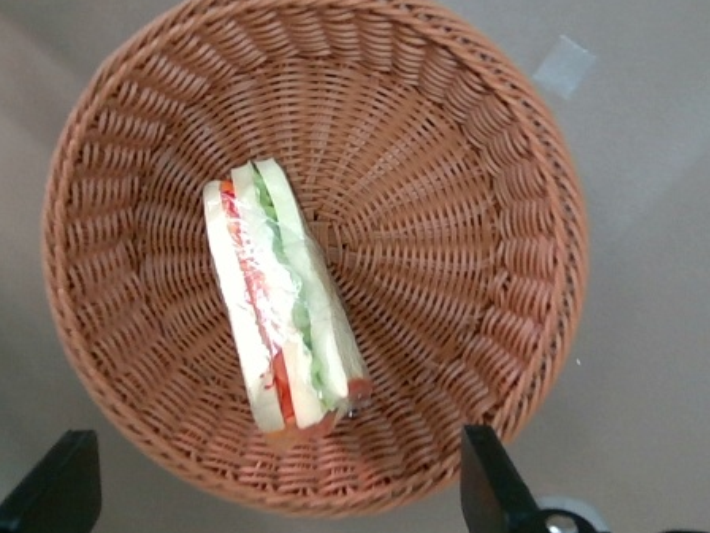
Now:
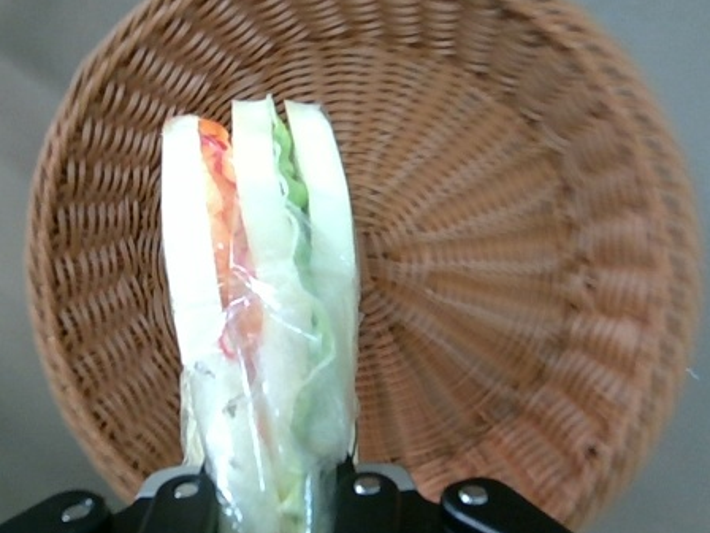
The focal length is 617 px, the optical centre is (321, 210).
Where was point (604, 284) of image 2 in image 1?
[514, 287]
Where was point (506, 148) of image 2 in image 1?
[452, 168]
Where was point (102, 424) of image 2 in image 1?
[98, 362]
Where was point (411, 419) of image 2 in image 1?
hidden
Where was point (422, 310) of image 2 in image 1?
[370, 292]
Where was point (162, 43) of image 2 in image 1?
[174, 52]
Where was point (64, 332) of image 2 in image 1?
[71, 285]
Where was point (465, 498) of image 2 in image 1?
on the gripper
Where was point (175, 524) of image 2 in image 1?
on the gripper
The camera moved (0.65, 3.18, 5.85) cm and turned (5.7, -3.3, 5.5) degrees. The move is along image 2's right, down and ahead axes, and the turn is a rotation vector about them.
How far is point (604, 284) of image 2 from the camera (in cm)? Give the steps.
In image 1: (514, 287)
Lens distortion: small
Without the rotation = (514, 287) rotated by (-5.7, 3.3, -5.5) degrees = (567, 331)
Parallax in y = 331 − 284 = 47 px
Pixels from centre = 331 − 210 = 121 px
Depth = (focal length × move down − pixels from centre × move ahead) ÷ parallax = (617 × 3.18 − 121 × 5.85) ÷ 47 = (1962.06 − 707.85) ÷ 47 = 1254.21 ÷ 47 = 26.7 cm
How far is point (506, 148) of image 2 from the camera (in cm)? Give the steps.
In image 1: (452, 168)
Lens distortion: small
Without the rotation = (452, 168) rotated by (-5.7, 3.3, -5.5) degrees = (487, 215)
Parallax in y = 215 − 148 = 67 px
Pixels from centre = 215 − 210 = 5 px
Depth = (focal length × move down − pixels from centre × move ahead) ÷ parallax = (617 × 3.18 − 5 × 5.85) ÷ 67 = (1962.06 − 29.25) ÷ 67 = 1932.81 ÷ 67 = 28.8 cm
